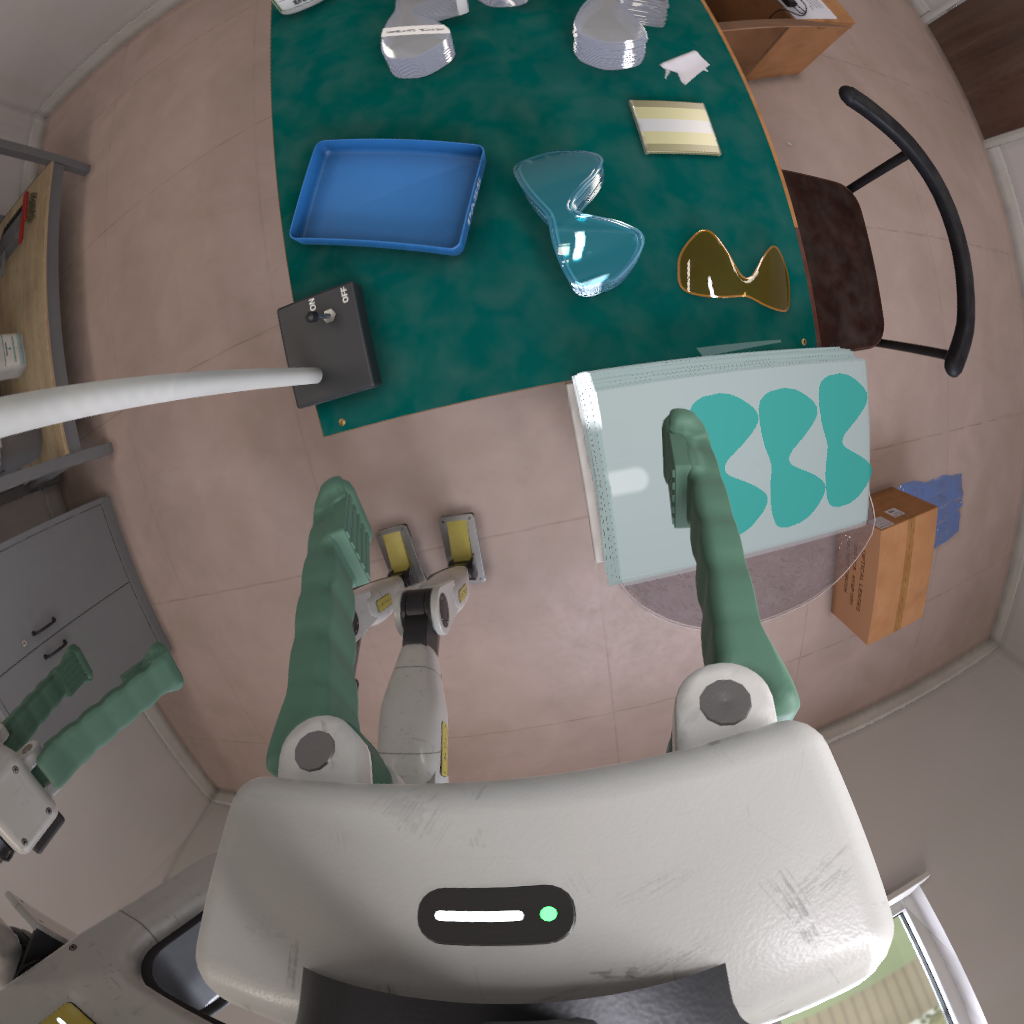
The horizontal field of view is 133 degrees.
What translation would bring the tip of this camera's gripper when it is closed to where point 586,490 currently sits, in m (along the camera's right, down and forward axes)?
(0.085, -0.009, 0.314)

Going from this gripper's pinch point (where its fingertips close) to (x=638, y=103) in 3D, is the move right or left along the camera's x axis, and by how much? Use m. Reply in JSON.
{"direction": "right", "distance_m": 0.148}

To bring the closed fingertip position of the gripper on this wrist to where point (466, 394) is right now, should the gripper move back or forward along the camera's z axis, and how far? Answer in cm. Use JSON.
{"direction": "forward", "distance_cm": 28.5}

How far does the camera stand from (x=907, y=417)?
1.141 m

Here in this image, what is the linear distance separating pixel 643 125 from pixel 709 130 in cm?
8.5

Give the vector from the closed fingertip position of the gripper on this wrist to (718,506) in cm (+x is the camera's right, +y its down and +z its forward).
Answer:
(5.9, 1.4, -6.2)

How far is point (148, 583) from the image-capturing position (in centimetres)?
142.1

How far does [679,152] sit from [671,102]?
7.7 cm

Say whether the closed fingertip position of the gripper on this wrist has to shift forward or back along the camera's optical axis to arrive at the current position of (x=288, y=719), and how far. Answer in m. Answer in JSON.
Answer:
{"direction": "back", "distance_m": 0.096}

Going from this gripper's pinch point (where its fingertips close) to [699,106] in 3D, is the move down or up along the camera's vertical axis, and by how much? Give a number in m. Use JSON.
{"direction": "up", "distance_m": 0.472}

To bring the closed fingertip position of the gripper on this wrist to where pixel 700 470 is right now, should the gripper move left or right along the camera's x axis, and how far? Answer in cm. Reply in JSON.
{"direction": "right", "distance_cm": 6.1}

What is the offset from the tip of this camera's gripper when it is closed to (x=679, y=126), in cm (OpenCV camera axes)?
(19.6, -43.3, 16.9)

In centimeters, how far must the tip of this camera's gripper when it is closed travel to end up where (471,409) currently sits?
106.4

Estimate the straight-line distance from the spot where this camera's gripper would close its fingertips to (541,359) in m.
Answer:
0.310

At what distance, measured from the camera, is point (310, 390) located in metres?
0.431

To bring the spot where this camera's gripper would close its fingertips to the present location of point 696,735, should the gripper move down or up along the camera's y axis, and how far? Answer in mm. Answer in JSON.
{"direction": "down", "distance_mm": 51}

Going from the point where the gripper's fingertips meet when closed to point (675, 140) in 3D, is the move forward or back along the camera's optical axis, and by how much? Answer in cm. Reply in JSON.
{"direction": "forward", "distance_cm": 17.6}

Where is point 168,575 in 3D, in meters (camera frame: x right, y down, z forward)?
(-1.403, 0.259, 1.402)

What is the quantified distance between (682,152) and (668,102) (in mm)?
76

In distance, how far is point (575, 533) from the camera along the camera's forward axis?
130.3 centimetres
